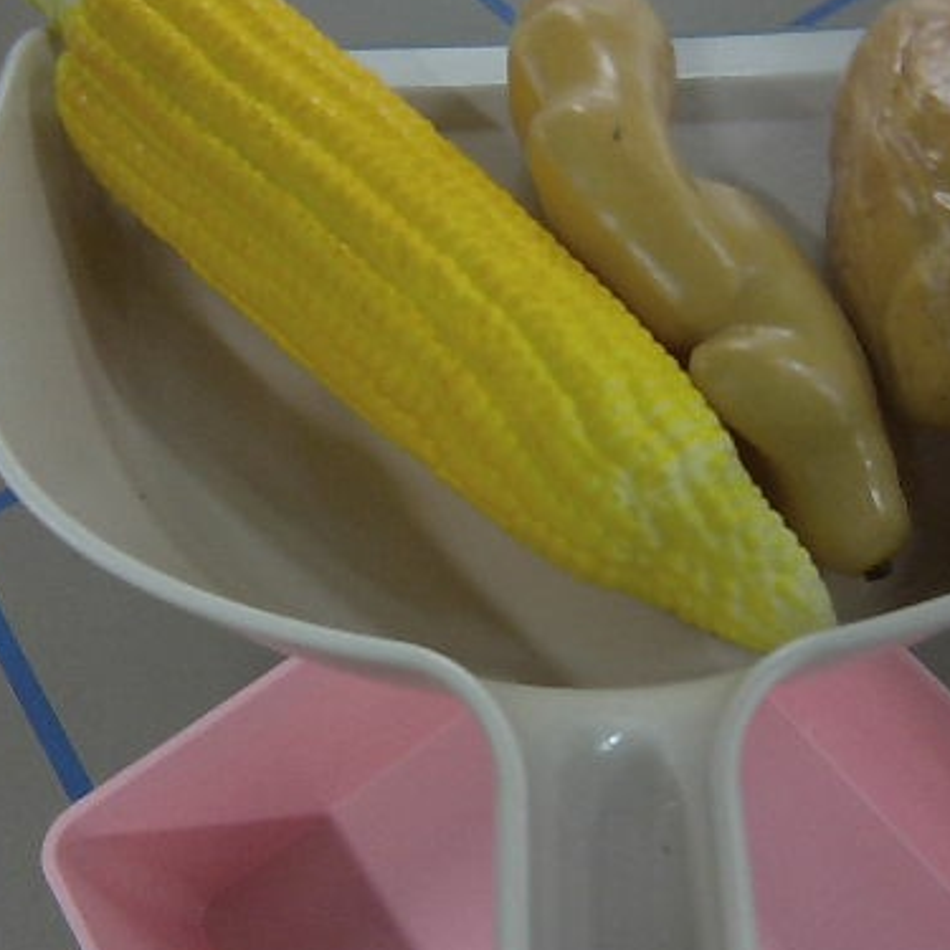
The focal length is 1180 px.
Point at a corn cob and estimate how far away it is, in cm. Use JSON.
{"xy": [264, 155], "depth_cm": 18.9}
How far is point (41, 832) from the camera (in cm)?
45.8
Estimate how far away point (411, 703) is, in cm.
42.7
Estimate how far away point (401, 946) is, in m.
0.416
